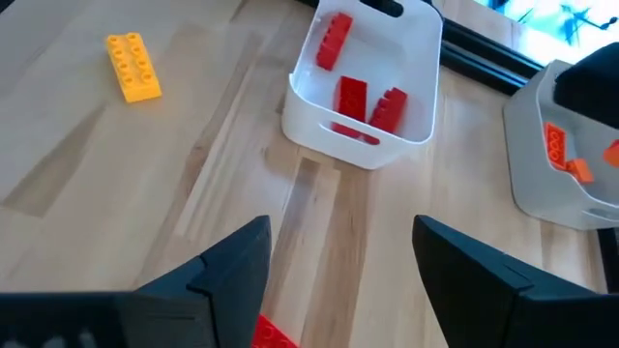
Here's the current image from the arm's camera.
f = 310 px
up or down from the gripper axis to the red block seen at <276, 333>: Down
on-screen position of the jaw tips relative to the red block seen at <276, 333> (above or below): Above
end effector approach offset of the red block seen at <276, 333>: 3 in
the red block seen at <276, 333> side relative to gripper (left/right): Left
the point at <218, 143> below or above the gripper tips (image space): Above
